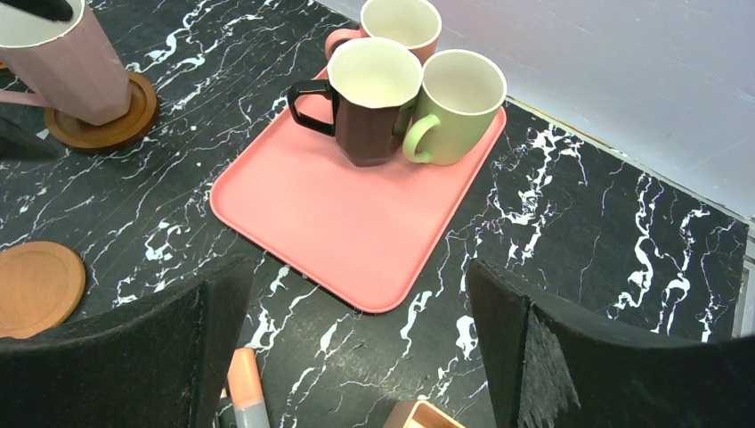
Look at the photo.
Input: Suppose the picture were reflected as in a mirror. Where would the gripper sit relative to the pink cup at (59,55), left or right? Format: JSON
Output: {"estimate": "left"}
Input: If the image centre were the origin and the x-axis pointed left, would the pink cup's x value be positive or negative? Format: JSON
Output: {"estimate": "positive"}
